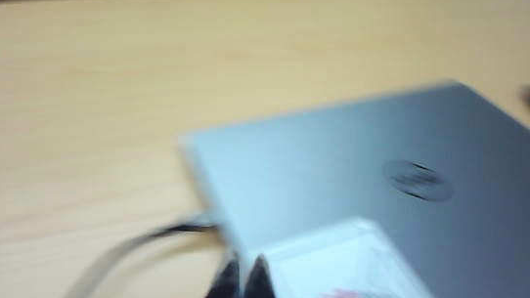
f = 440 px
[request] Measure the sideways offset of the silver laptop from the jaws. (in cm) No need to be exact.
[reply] 16 centimetres right
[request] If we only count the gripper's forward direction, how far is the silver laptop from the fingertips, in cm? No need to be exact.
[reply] 20 centimetres
